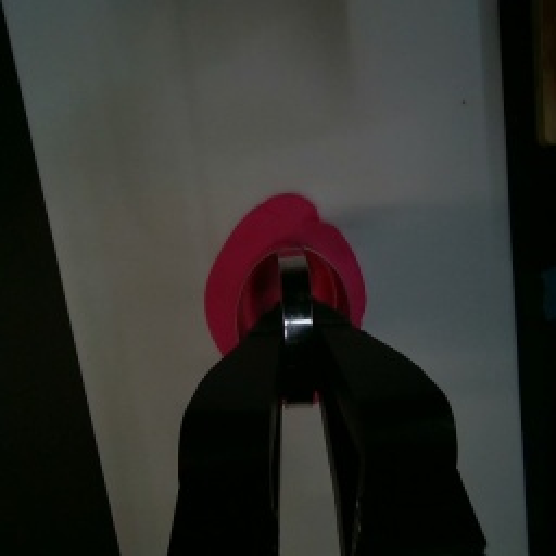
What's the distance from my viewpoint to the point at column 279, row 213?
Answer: About 20.0cm.
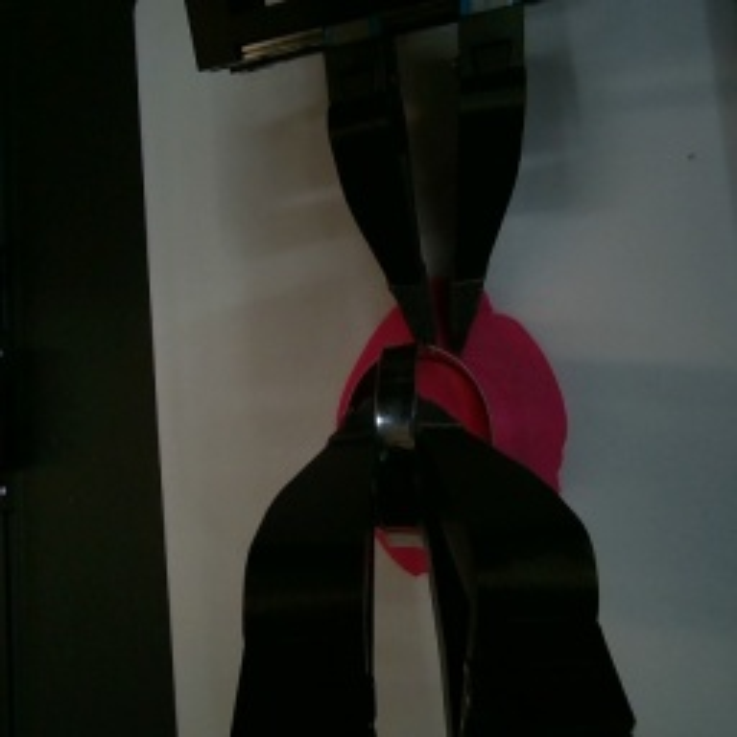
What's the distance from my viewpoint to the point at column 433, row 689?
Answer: About 19.6cm.
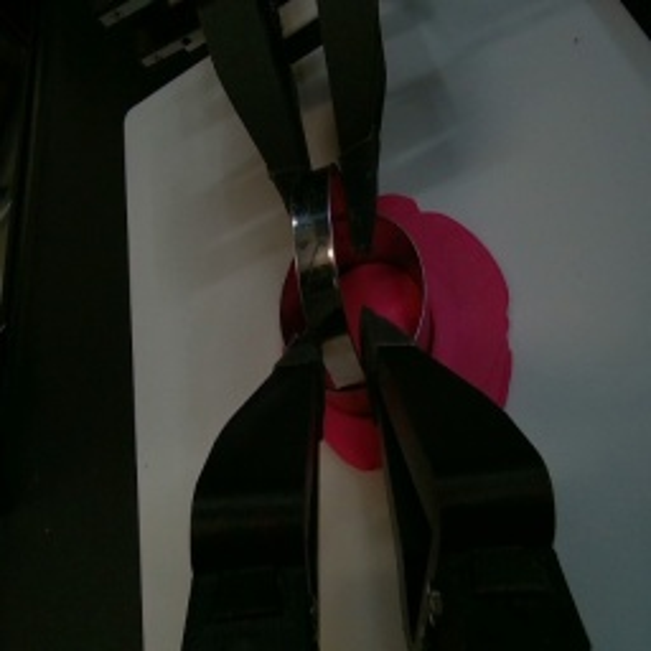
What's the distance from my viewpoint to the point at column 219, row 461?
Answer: About 8.0cm.
